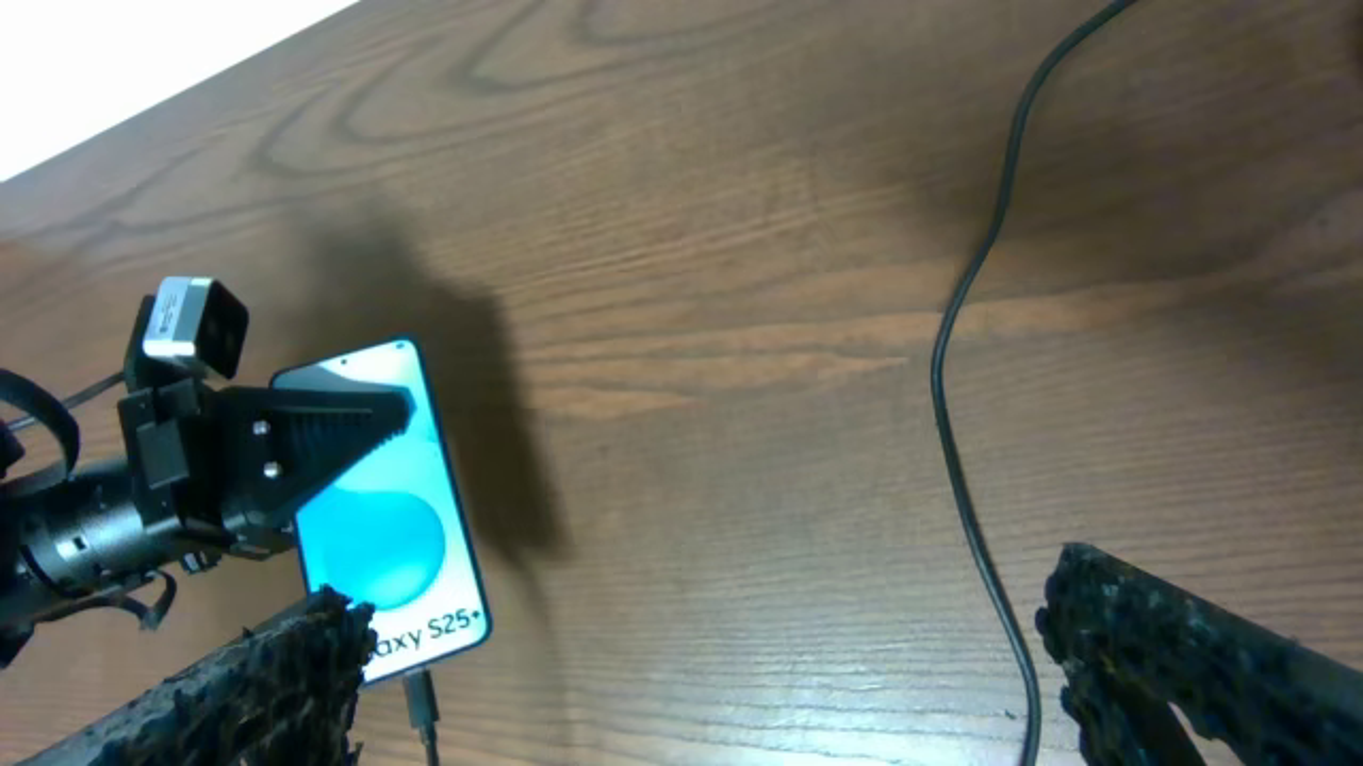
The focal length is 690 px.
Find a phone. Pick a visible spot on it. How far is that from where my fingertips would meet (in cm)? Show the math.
Where the fingertips would meet: at (673, 633), depth ~ 9.5 cm
Phone: at (386, 550), depth ~ 31.4 cm
Forward = object depth - fingertip depth = 31.4 - 9.5 = 21.9 cm
Right of the fingertips ~ -13.1 cm
Down from the fingertips ~ 4.3 cm
Straight-line distance = sqrt(forward**2 + right**2 + down**2) = sqrt(21.9**2 + (-13.1)**2 + 4.3**2) = 25.9 cm
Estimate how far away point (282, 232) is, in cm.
50.7
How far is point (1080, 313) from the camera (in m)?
0.294
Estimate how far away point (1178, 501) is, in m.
0.270
